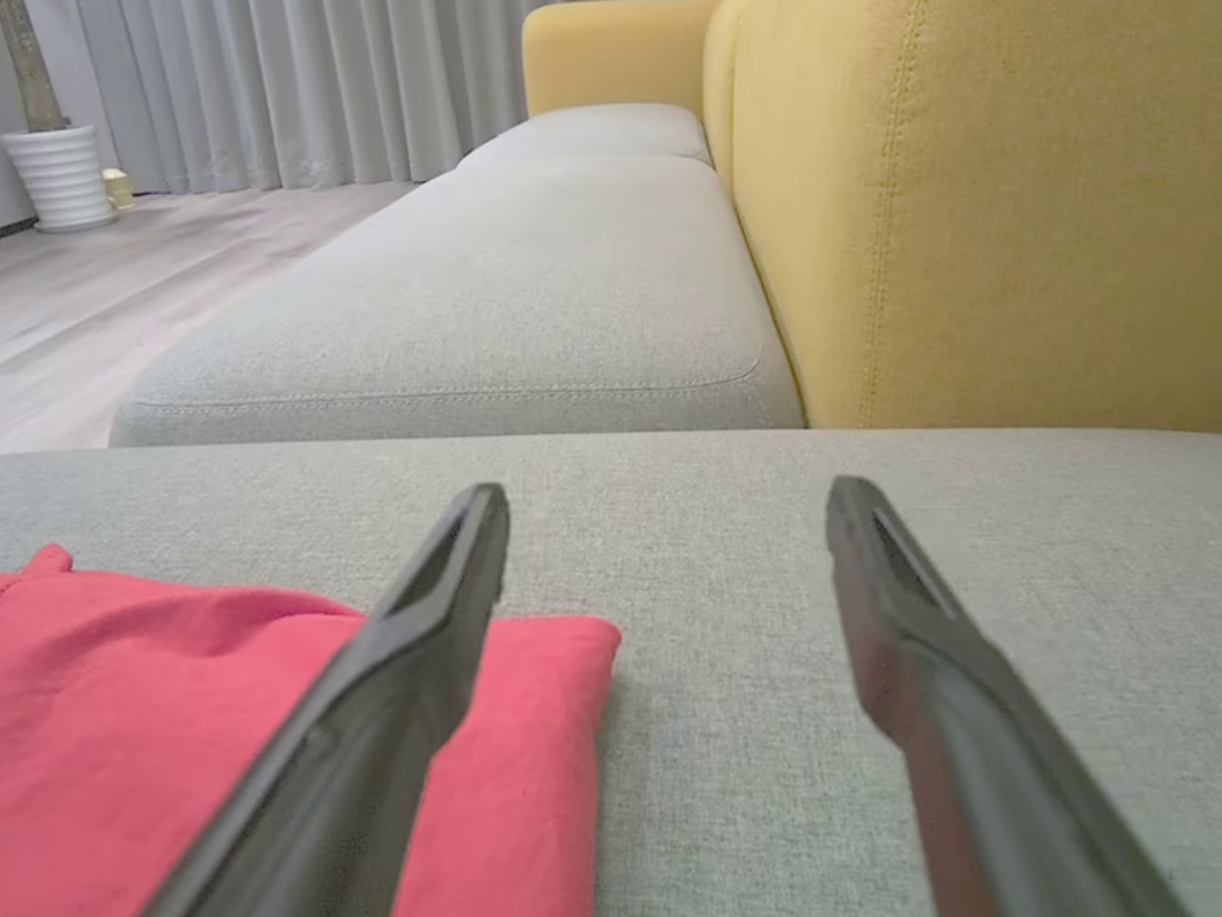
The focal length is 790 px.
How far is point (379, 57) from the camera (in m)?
3.442
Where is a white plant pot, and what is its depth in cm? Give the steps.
Location: (58, 174)
Endpoints: (25, 187), (100, 168)
Size in the image = sqrt((100 - 25)^2 + (187 - 168)^2) = 77 px
Physical size ≈ 27.7 cm
Depth = focal length * physical size / size in the image = 790 * 27.7 / 77 = 284.2 cm
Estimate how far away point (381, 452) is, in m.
0.426
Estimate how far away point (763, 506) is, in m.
0.347
